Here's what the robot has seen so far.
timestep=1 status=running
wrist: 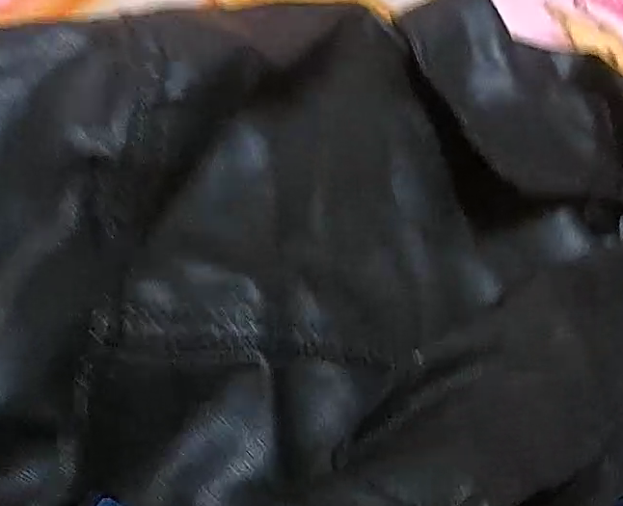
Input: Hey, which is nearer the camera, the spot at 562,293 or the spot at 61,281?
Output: the spot at 61,281
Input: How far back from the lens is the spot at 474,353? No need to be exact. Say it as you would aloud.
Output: one hundred fifty-nine millimetres
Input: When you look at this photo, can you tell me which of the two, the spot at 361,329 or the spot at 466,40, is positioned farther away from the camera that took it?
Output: the spot at 466,40
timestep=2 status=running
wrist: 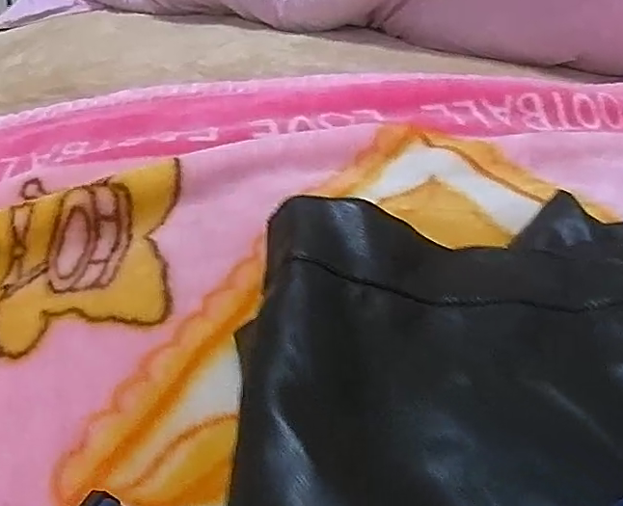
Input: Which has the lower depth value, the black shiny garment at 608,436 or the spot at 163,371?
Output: the black shiny garment at 608,436
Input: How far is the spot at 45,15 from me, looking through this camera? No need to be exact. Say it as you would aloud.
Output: one thousand two hundred forty-six millimetres
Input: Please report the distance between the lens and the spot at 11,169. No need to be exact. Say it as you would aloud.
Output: four hundred eighty-six millimetres
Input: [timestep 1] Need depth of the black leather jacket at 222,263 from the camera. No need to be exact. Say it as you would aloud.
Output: one hundred sixty-three millimetres
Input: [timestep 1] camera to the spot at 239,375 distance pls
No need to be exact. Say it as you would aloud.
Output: one hundred forty-nine millimetres
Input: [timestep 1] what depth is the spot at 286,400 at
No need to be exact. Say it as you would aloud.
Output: one hundred fifty-two millimetres
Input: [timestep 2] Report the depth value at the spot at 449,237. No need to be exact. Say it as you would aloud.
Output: three hundred seventy-six millimetres
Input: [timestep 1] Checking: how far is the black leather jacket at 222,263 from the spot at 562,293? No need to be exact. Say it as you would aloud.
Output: one hundred nine millimetres
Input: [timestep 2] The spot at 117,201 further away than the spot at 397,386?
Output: yes
